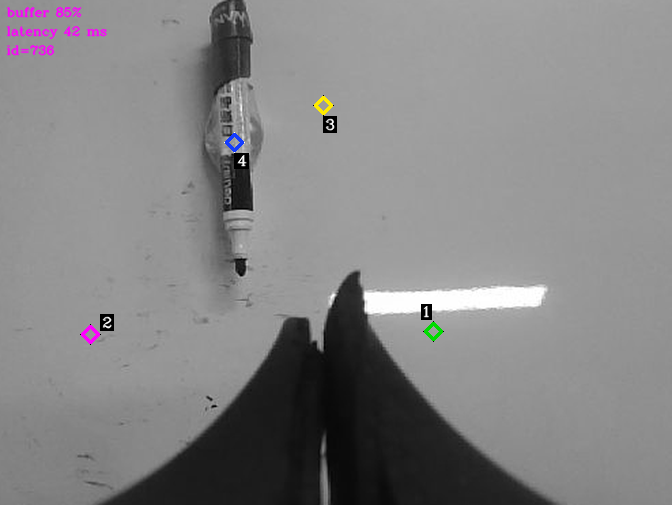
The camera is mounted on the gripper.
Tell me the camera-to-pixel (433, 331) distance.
34.0 cm

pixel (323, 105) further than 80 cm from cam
no

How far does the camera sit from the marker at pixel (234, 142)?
32.0 cm

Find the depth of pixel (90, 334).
32.7 cm

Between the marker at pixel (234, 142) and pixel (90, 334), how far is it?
11.6 cm

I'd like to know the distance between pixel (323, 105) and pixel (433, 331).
13.1 cm

